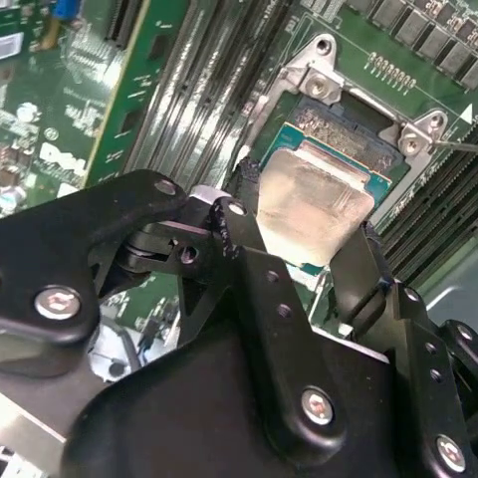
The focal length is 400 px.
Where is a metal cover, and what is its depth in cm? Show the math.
Position in the image: (315, 201)
Opposite edges: (260, 182), (353, 230)
Span in pixels = sqrt((353 - 260)**2 + (230 - 182)**2) = 105 px
Actual span ~ 4.0 cm
Distance from the camera = focal length * actual span / span in pixels = 400 * 4.0 / 105 = 15.2 cm
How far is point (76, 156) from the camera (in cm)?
17.5
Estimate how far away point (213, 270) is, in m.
0.102
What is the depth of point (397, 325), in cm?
10.2
